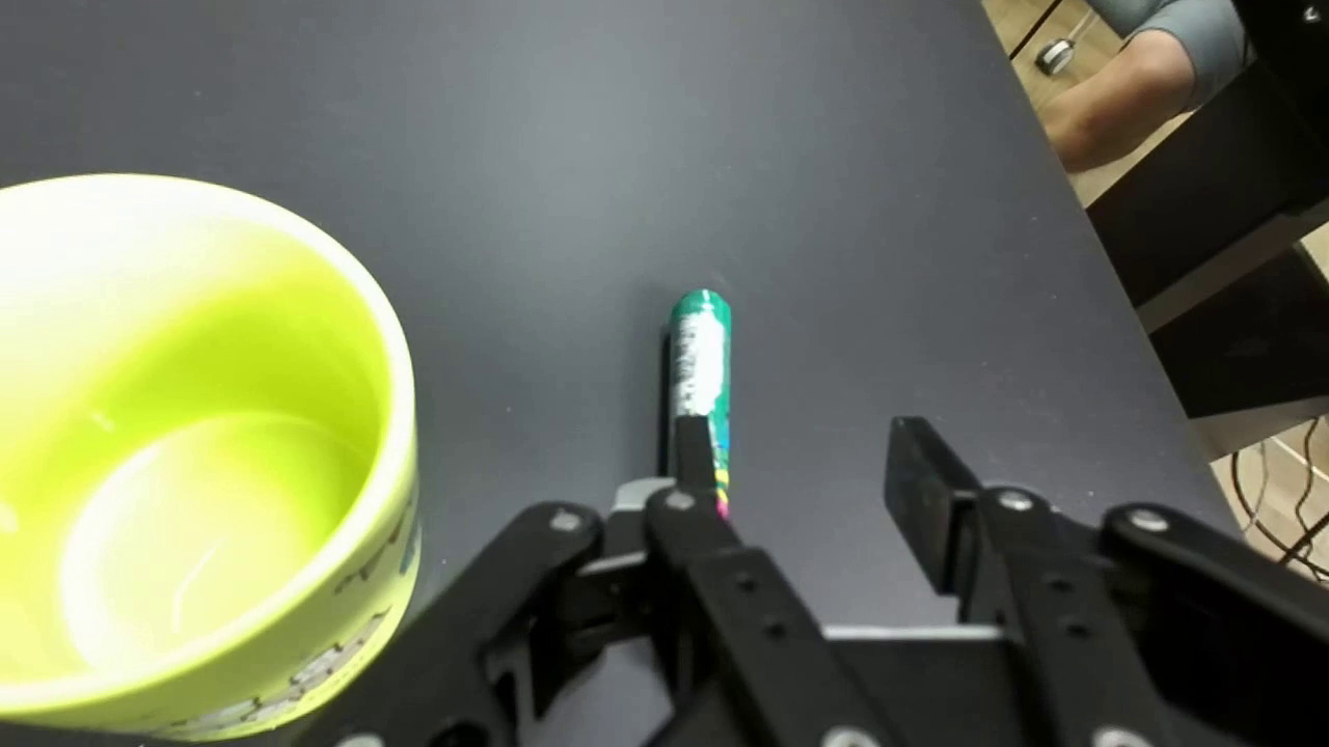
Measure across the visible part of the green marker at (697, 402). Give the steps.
Actual span ≈ 1.8 cm
Edge pixels: (670, 402), (729, 402)
Span in pixels = 729 − 670 = 59 px
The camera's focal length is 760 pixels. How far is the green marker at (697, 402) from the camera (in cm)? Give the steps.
Depth = focal length × actual span / span in pixels = 760 × 1.8 / 59 = 23.2 cm
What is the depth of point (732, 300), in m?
0.27
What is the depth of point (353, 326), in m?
0.15
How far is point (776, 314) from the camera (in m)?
0.27
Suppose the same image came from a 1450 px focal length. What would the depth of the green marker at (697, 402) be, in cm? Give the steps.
Depth = focal length × actual span / span in pixels = 1450 × 1.8 / 59 = 44.2 cm
